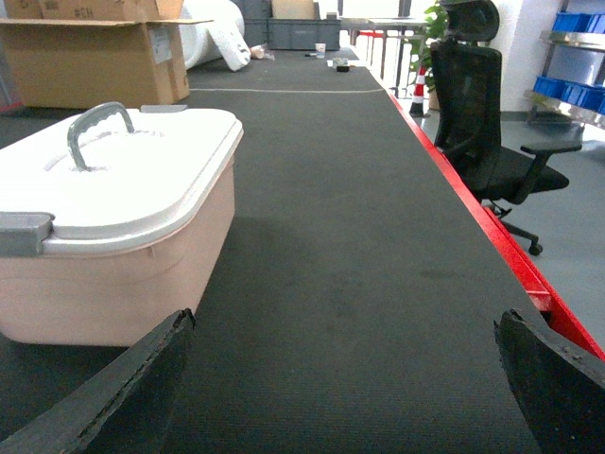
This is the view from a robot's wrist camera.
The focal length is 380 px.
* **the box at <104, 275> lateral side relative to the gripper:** left
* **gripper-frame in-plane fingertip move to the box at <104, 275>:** left by 0.169 meters / down by 0.102 meters
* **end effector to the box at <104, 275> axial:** 0.157 meters
